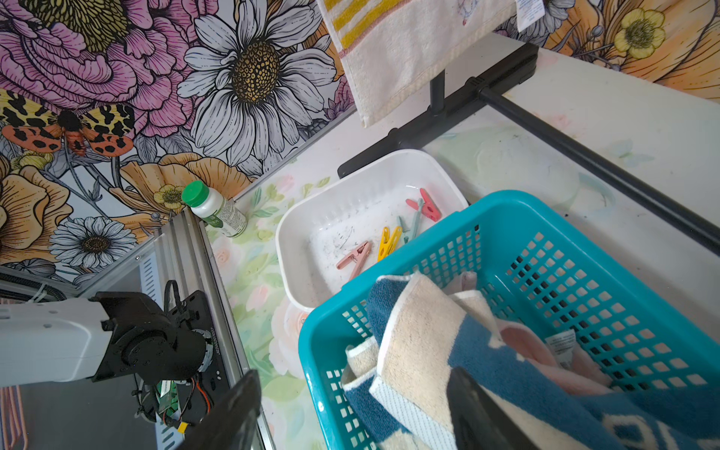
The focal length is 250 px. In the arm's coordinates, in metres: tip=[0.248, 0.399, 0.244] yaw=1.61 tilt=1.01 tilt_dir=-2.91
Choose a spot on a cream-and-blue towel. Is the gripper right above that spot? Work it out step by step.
Cream-and-blue towel: pixel (420, 335)
Spot straight below the gripper: (400, 384)
Gap right in the picture ≈ 0.020 m
Gap up in the picture ≈ 0.031 m
Picture right, in the arm's axes = (cos(yaw), sin(yaw)) = (cos(1.61), sin(1.61)) = (-0.039, 0.999)
Picture up, in the arm's axes = (-sin(yaw), cos(yaw)) = (-0.999, -0.039)
Move = gap right * picture right + gap up * picture up = 0.020 * (-0.039, 0.999) + 0.031 * (-0.999, -0.039) = (-0.032, 0.019) m
New position = tip + move = (0.248, 0.399) + (-0.032, 0.019) = (0.216, 0.418) m
Length of the move = sqrt((-0.032)^2 + 0.019^2) = 0.037 m
Lined up (within 0.02 m)? 0.037 >= 0.02, so no
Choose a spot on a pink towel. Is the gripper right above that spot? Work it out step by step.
Pink towel: pixel (521, 342)
Spot straight below the gripper: (400, 384)
Gap right in the picture ≈ 0.104 m
Gap up in the picture ≈ 0.031 m
Picture right, in the arm's axes = (cos(yaw), sin(yaw)) = (cos(1.61), sin(1.61)) = (-0.039, 0.999)
Picture up, in the arm's axes = (-sin(yaw), cos(yaw)) = (-0.999, -0.039)
Move = gap right * picture right + gap up * picture up = 0.104 * (-0.039, 0.999) + 0.031 * (-0.999, -0.039) = (-0.035, 0.103) m
New position = tip + move = (0.248, 0.399) + (-0.035, 0.103) = (0.213, 0.502) m
Length of the move = sqrt((-0.035)^2 + 0.103^2) = 0.109 m
Lined up (within 0.02 m)? 0.109 >= 0.02, so no
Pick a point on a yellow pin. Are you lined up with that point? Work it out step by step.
Yellow pin: pixel (387, 242)
Spot straight below the gripper: (400, 384)
Gap right in the picture ≈ -0.018 m
Gap up in the picture ≈ 0.170 m
Picture right, in the arm's axes = (cos(yaw), sin(yaw)) = (cos(1.61), sin(1.61)) = (-0.039, 0.999)
Picture up, in the arm's axes = (-sin(yaw), cos(yaw)) = (-0.999, -0.039)
Move = gap right * picture right + gap up * picture up = -0.018 * (-0.039, 0.999) + 0.170 * (-0.999, -0.039) = (-0.169, -0.025) m
New position = tip + move = (0.248, 0.399) + (-0.169, -0.025) = (0.079, 0.374) m
Length of the move = sqrt((-0.169)^2 + (-0.025)^2) = 0.171 m
Lined up (within 0.02 m)? 0.171 >= 0.02, so no
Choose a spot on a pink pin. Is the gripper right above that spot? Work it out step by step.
Pink pin: pixel (354, 257)
Spot straight below the gripper: (400, 384)
Gap right in the picture ≈ -0.068 m
Gap up in the picture ≈ 0.154 m
Picture right, in the arm's axes = (cos(yaw), sin(yaw)) = (cos(1.61), sin(1.61)) = (-0.039, 0.999)
Picture up, in the arm's axes = (-sin(yaw), cos(yaw)) = (-0.999, -0.039)
Move = gap right * picture right + gap up * picture up = -0.068 * (-0.039, 0.999) + 0.154 * (-0.999, -0.039) = (-0.151, -0.074) m
New position = tip + move = (0.248, 0.399) + (-0.151, -0.074) = (0.097, 0.325) m
Length of the move = sqrt((-0.151)^2 + (-0.074)^2) = 0.168 m
Lined up (within 0.02 m)? 0.168 >= 0.02, so no
